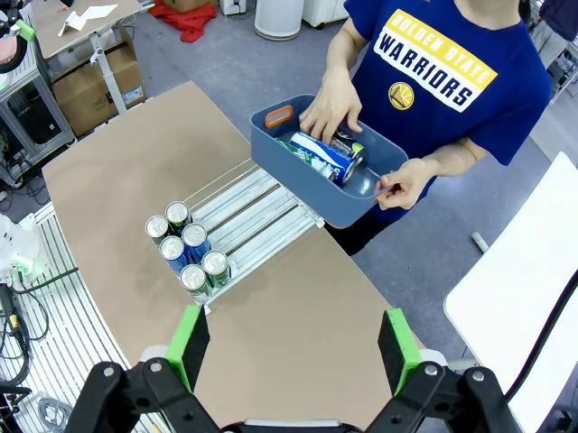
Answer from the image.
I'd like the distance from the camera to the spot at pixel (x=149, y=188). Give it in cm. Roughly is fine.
90 centimetres
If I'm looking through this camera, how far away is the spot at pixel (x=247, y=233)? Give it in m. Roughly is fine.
0.83 metres
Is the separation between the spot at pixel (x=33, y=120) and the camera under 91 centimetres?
no
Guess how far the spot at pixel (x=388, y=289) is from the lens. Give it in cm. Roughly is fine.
165 centimetres
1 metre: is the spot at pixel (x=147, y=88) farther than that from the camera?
yes
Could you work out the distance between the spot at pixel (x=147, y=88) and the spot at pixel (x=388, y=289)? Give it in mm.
2265 millimetres
